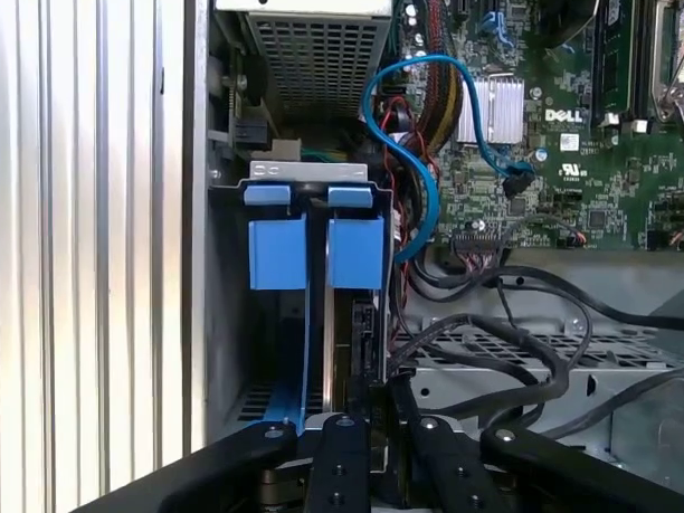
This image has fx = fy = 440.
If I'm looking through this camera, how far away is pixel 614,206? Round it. 31 cm
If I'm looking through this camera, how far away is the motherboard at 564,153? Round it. 31 cm
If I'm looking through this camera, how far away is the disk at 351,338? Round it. 18 cm
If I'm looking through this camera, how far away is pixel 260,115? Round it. 20 cm
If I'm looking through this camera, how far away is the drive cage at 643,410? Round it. 21 cm
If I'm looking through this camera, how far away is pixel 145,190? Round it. 32 cm
